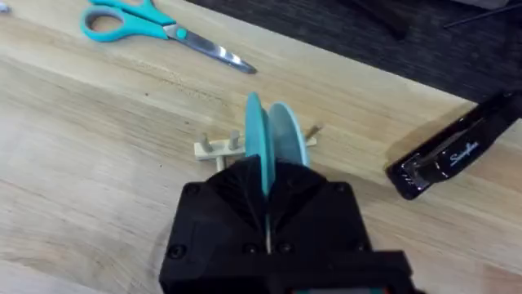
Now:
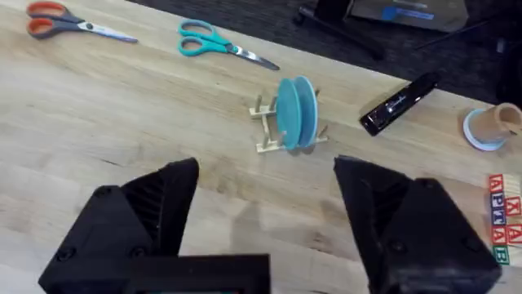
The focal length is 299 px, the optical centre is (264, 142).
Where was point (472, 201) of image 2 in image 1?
out of view
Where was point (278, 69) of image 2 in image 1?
[254, 72]
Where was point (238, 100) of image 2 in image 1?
[179, 126]
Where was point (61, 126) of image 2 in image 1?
out of view
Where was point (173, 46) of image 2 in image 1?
[72, 22]
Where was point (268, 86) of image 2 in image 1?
[233, 102]
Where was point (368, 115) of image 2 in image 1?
[402, 164]
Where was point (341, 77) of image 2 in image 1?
[359, 91]
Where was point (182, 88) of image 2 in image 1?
[82, 100]
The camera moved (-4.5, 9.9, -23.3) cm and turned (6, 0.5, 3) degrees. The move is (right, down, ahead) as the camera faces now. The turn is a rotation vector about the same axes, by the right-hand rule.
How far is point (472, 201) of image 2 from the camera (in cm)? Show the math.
In image 1: out of view, so can't triangulate
Estimated depth ≈ 52.9 cm
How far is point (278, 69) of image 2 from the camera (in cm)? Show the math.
In image 1: (254, 72)
Lens distortion: small
Corrected for the turn = (254, 72) rotated by (-6, -0.5, -3) degrees = (249, 105)
Parallax in y = 105 - 69 = 36 px
Pixels from centre = 105 - 142 = -37 px
Depth = (focal length · move down - pixels from centre · move ahead) / parallax = (299 · 9.9 - (-37) · (-23.3)) / 36 = (2960.1 - 862.1) / 36 = 2098 / 36 = 58.3 cm
